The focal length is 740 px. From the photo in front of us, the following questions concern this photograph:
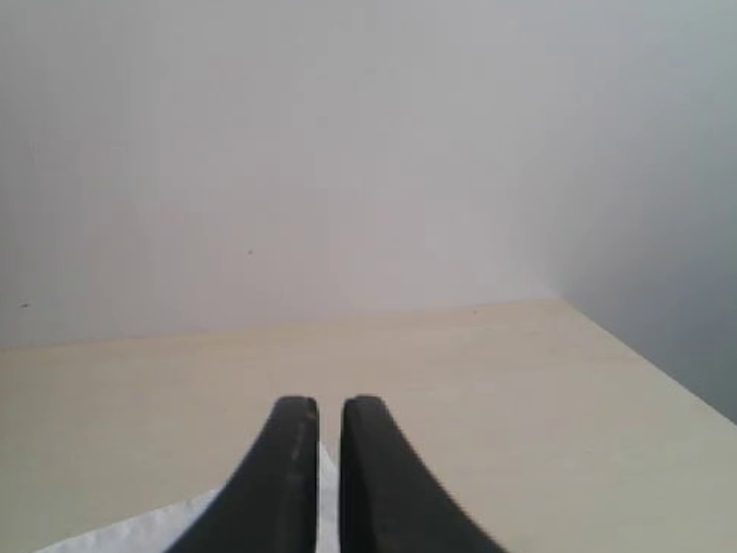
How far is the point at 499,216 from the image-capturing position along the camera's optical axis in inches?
29.66

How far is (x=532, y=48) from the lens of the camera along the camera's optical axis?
69.1cm

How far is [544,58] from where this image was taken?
698 mm

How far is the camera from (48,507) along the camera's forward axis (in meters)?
0.479

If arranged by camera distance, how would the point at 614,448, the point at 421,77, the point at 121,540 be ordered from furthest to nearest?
the point at 421,77
the point at 614,448
the point at 121,540

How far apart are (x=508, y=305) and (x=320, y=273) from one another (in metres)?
0.212

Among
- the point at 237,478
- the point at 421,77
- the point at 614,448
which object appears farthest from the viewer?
the point at 421,77

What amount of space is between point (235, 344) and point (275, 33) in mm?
287

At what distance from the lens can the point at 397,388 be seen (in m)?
0.631

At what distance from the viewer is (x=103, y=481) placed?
19.85 inches

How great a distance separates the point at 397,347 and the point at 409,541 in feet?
2.059

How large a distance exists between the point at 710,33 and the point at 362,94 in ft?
1.137

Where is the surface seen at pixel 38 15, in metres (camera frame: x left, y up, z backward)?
(0.263, 0.207, -0.574)

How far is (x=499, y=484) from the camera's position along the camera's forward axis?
1.685 ft

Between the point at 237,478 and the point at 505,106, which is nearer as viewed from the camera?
the point at 237,478

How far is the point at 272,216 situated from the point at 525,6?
0.979 ft

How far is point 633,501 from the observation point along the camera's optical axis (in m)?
0.503

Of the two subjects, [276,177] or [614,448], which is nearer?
[614,448]

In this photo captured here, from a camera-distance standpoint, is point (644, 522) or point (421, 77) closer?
point (644, 522)

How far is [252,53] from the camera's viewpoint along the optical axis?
627mm

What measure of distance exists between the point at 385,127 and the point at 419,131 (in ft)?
0.113

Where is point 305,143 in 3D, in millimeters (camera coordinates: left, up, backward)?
(58, 121, -672)

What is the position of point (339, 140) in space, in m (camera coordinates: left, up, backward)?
(0.026, 0.125, -0.679)
